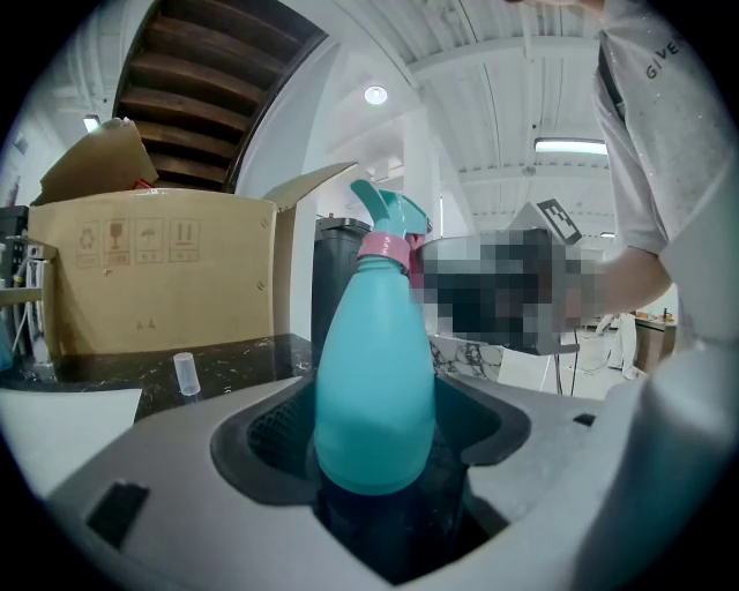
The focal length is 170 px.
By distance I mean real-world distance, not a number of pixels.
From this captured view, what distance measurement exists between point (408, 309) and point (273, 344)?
12.94 inches

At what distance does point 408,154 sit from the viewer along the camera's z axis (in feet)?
4.025

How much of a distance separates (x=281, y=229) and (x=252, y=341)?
0.496m

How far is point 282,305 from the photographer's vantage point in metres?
0.622

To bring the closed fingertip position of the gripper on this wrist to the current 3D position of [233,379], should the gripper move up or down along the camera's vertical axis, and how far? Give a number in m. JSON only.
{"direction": "down", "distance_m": 0.058}

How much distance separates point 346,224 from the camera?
0.895 m

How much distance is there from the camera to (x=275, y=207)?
29.7 centimetres

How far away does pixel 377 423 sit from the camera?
2.38 inches

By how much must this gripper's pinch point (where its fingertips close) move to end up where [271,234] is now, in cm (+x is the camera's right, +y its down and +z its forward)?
(-20.5, -16.7, 19.9)

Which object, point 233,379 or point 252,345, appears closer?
point 233,379

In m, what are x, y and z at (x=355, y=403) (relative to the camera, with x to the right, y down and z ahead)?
(-0.007, 0.044, 0.062)

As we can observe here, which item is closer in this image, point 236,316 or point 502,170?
point 236,316

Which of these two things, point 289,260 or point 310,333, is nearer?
point 289,260

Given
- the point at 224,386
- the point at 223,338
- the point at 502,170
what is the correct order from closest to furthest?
1. the point at 224,386
2. the point at 223,338
3. the point at 502,170

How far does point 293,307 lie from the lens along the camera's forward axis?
61.3cm

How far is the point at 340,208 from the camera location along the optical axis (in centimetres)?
543.4

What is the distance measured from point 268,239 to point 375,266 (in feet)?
1.039

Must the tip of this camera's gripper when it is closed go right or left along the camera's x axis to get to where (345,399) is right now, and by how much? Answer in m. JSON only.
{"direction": "left", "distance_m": 0.018}

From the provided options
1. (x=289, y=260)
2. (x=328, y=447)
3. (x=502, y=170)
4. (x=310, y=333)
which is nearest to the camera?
(x=328, y=447)

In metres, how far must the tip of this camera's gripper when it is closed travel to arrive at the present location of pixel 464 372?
0.569

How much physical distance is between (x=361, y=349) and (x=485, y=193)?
12.258ft

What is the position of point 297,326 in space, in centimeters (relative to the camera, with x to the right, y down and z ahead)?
(-28.2, 12.8, 62.6)

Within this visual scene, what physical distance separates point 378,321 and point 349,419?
0.140 ft

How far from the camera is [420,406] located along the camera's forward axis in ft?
0.219

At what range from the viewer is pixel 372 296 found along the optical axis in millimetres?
74

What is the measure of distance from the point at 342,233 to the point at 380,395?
0.935m

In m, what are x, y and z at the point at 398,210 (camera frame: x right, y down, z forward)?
(0.015, -0.046, 0.093)
